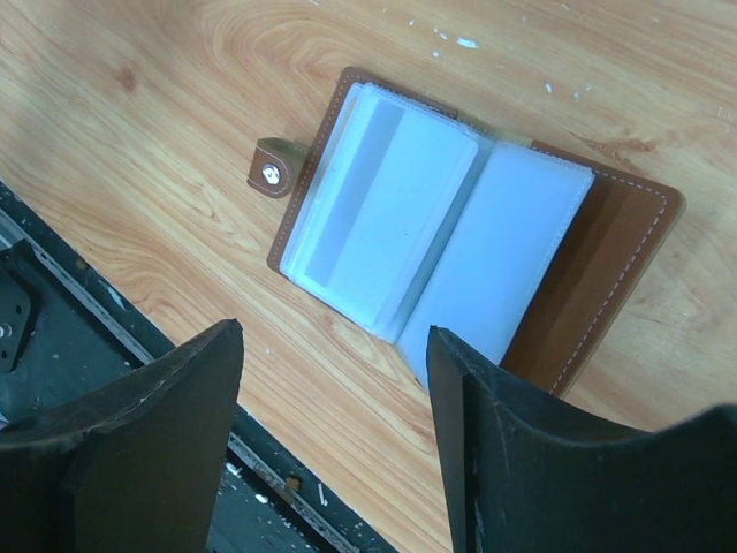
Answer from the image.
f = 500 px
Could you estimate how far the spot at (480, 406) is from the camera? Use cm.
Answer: Estimated at 8.7 cm.
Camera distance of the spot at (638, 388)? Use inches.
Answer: 7.5 in from the camera.
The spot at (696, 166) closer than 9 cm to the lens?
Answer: No.
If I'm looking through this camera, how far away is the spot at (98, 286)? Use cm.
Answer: I'd estimate 31.4 cm.
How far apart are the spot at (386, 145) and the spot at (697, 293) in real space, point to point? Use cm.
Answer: About 12.9 cm.
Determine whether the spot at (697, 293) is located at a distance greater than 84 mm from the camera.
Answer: Yes.
